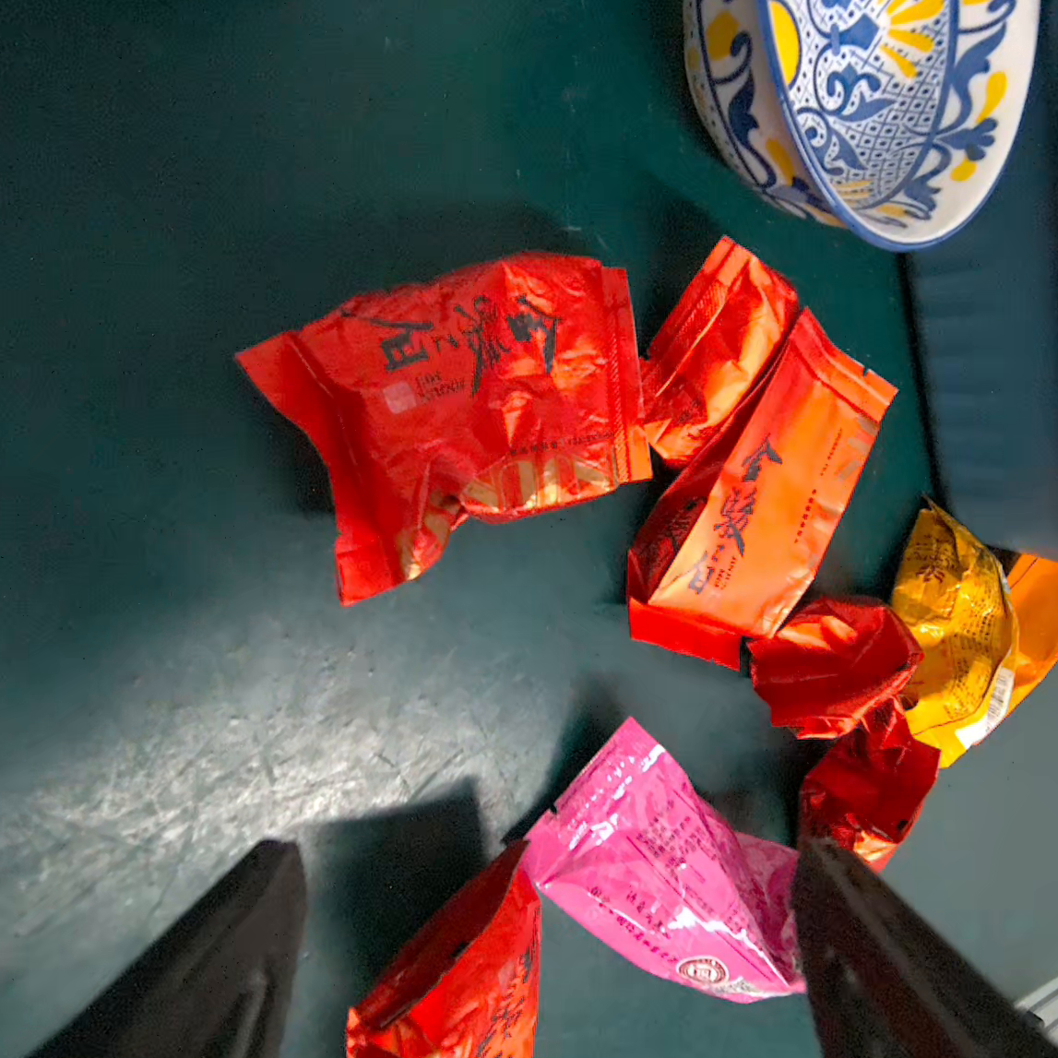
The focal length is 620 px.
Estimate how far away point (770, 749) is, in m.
0.248
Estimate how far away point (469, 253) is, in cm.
15.4
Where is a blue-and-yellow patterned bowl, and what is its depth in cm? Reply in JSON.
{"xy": [859, 96], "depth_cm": 19.6}
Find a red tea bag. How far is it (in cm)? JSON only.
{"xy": [459, 392], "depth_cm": 12.9}
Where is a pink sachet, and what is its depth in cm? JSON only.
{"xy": [668, 884], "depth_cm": 18.4}
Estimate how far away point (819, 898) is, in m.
0.087
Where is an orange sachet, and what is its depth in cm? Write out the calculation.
Location: (736, 534)
Edges: (662, 646), (858, 364)
Span in the image = √((858 − 662)² + (646 − 364)²) = 343 px
Real span ≈ 9.9 cm
Distance from the camera = focal length × real span / span in the image = 620 × 9.9 / 343 = 17.9 cm
